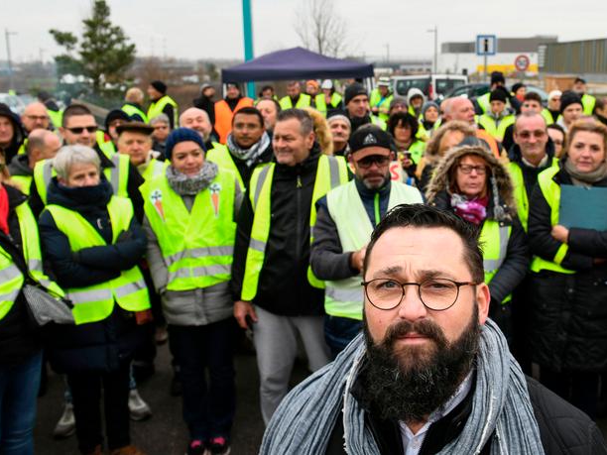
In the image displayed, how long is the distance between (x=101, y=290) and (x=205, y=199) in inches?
32.9

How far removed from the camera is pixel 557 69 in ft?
175

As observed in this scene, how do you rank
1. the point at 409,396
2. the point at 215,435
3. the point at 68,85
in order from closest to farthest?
the point at 409,396, the point at 215,435, the point at 68,85

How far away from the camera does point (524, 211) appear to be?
4.05 m

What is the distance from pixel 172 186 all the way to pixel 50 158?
5.02ft

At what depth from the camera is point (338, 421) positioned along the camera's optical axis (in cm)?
168

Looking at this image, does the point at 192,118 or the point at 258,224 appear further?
the point at 192,118

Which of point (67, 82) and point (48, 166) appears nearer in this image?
point (48, 166)

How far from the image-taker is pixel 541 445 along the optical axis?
4.86ft

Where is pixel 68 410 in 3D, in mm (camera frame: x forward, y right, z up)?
(4415, -1699, -1329)

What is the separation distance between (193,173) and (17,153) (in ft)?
7.50

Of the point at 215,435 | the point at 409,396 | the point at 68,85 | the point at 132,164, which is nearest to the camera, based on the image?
the point at 409,396

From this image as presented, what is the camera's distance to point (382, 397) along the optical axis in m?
1.54

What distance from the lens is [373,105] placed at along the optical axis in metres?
14.1

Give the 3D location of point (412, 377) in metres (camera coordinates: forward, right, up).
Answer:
(1.50, 0.27, -0.37)

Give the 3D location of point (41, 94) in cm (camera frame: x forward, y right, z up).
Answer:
(1371, -590, 299)

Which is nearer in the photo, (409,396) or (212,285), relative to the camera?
(409,396)

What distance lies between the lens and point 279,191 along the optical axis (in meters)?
3.73

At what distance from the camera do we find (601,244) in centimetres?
363

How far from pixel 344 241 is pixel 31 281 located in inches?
67.0

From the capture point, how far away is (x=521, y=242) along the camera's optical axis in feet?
11.8

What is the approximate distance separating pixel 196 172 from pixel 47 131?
1.75 meters

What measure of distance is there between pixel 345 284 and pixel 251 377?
7.11 feet
